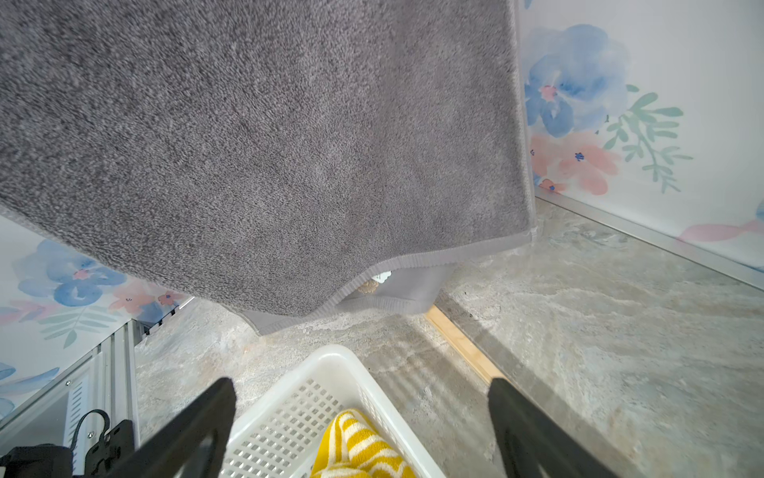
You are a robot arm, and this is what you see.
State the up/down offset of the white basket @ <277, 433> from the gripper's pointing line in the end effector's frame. I'd say 21.7 cm down.
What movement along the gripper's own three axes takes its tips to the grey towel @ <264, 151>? The grey towel @ <264, 151> is 6.5 cm to the left, 5.8 cm up and 11.0 cm forward.
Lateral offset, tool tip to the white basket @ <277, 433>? 9.7 cm to the left to line up with the white basket @ <277, 433>.
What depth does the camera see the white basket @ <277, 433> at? Approximately 28.9 cm.
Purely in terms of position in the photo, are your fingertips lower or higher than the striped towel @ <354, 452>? The fingertips are higher in the photo.
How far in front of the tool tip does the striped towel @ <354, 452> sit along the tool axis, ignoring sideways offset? About 8.3 cm, forward only.
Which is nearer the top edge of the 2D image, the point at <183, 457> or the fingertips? The fingertips are nearer the top of the 2D image than the point at <183, 457>.
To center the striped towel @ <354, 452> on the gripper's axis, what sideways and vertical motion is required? To line the gripper up with the striped towel @ <354, 452> in its own frame, it should move 1.2 cm to the left and 20.0 cm down.
